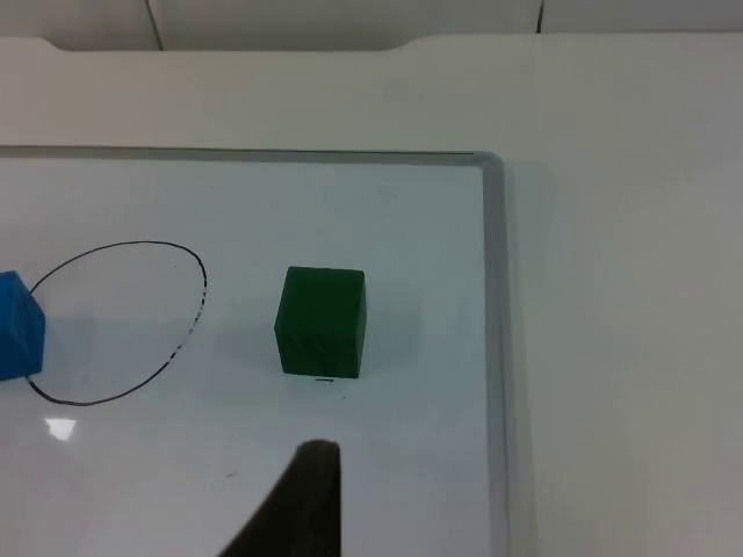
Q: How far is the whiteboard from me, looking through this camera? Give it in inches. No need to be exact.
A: 16 inches.
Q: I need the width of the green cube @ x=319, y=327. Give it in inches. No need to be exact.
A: 2 inches.
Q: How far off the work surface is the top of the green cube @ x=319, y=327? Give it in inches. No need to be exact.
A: 2 inches.
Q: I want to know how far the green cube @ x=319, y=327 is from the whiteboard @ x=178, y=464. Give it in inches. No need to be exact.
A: 5 inches.
